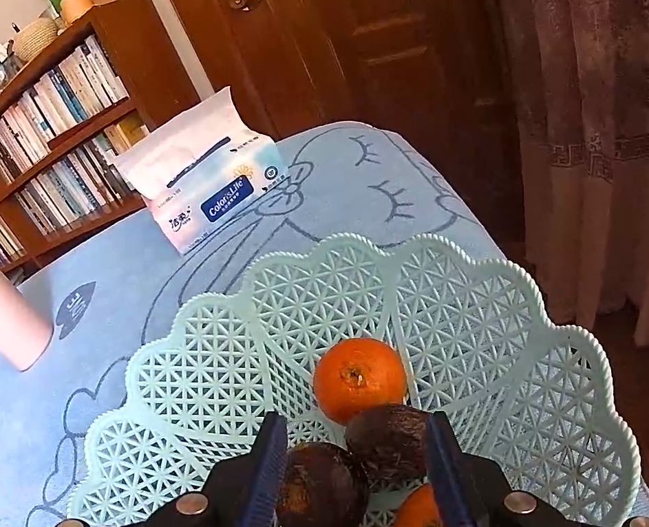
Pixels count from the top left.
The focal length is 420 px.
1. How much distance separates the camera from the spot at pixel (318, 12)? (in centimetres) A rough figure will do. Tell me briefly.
In this image, the depth of the spot at pixel (318, 12) is roughly 94 cm.
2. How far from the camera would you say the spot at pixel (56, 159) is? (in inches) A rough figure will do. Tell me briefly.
In camera coordinates, the spot at pixel (56, 159) has a depth of 44 in.
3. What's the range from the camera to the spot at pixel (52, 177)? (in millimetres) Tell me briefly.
The distance from the camera to the spot at pixel (52, 177) is 1181 mm.
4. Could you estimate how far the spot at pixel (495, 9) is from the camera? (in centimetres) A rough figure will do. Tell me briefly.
Seen from the camera, the spot at pixel (495, 9) lies at a depth of 85 cm.
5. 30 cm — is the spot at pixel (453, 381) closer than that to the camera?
Yes
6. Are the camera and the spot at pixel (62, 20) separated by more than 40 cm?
Yes
